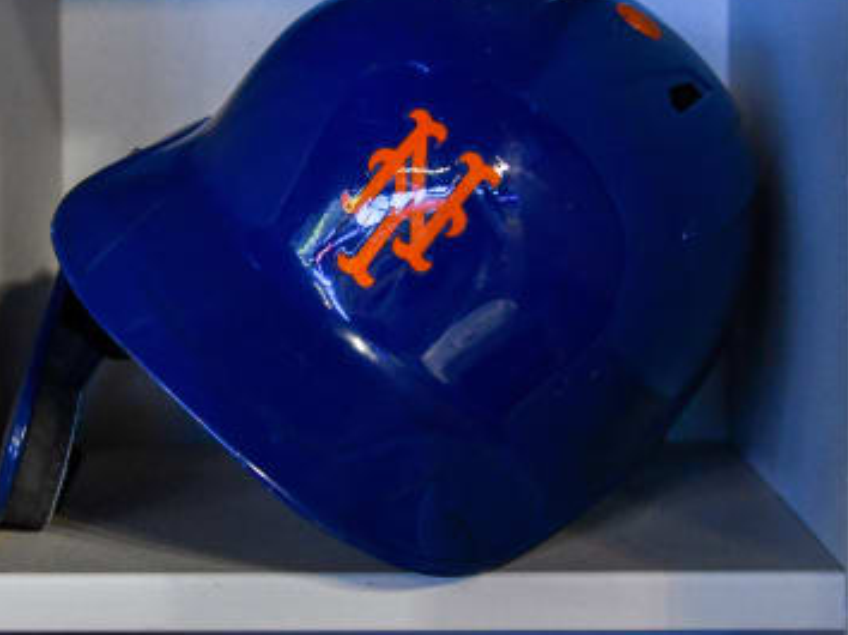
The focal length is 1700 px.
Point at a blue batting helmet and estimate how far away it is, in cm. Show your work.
Location: (413, 259)
Endpoints: (10, 425), (736, 137)
Span in pixels = sqrt((736 - 10)^2 + (425 - 137)^2) = 781 px
Actual span: about 30.0 cm
Depth = focal length * actual span / span in pixels = 1700 * 30.0 / 781 = 65.3 cm
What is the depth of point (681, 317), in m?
0.676
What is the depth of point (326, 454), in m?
0.636
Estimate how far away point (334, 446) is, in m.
0.637
